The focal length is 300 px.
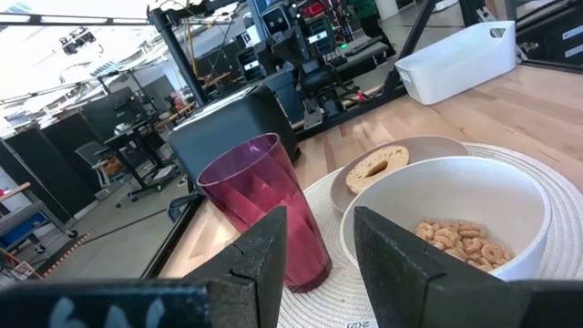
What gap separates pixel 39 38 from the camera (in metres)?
4.35

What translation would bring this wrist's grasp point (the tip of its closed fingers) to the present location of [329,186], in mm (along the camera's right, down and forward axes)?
(47, 13, 376)

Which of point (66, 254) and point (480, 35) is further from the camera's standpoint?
point (66, 254)

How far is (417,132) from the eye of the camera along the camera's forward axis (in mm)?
513

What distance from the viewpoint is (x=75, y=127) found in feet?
15.56

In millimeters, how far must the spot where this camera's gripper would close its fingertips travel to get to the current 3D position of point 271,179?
154

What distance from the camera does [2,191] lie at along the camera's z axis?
3.89 meters

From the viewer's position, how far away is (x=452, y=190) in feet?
0.93

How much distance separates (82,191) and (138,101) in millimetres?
1778

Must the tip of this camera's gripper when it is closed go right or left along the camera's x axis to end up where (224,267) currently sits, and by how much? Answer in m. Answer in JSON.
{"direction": "left", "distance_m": 0.025}

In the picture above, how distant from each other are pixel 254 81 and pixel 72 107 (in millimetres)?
5448

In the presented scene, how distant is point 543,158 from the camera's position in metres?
0.32

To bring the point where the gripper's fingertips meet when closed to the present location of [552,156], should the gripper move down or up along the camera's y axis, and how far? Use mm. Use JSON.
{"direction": "up", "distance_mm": 31}

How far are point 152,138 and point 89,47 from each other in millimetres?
1642

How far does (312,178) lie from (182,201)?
32.9 cm

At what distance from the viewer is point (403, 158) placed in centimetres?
40.9

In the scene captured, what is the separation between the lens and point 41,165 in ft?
14.51

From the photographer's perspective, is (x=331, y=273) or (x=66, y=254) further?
(x=66, y=254)

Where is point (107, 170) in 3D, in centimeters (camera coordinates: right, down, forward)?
(-303.7, 6.3, 474.9)

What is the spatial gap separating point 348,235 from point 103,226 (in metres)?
4.88

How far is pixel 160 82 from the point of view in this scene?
502.6cm

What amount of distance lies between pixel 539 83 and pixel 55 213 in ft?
18.72

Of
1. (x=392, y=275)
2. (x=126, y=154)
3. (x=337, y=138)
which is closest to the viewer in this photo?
(x=392, y=275)

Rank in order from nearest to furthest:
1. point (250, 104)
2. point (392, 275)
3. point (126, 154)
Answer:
point (392, 275) → point (250, 104) → point (126, 154)

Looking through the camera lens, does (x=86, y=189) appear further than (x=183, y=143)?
Yes

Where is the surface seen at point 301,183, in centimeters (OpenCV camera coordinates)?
(1.4, 3.1, 55.1)

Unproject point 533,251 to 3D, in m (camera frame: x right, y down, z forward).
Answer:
(0.138, 0.049, 0.169)
